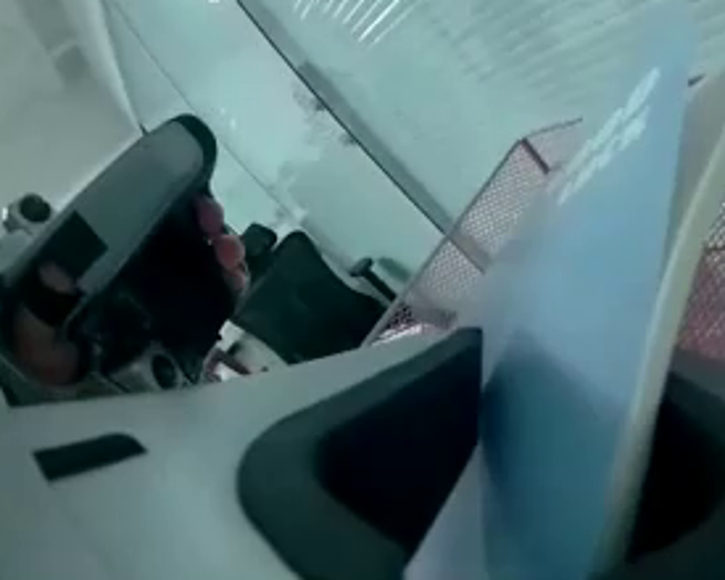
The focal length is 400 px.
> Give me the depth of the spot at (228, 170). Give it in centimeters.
209.1 cm
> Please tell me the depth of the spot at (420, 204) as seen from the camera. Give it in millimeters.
929 mm
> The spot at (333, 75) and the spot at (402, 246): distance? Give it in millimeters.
585 mm
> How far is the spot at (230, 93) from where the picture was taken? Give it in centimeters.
119.5 cm
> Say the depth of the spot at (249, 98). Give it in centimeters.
111.6 cm
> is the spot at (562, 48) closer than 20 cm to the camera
No
